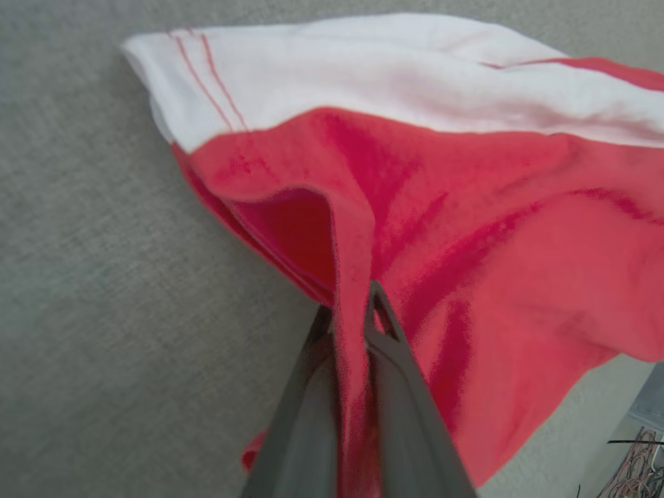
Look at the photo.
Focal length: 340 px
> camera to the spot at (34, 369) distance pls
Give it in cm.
8.7 centimetres
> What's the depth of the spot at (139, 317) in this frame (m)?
0.095 metres
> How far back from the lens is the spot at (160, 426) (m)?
0.099 metres
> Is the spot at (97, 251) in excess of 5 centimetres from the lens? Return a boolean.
true
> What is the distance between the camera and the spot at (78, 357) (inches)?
3.6 inches
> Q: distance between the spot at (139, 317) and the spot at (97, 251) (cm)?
2.0 centimetres
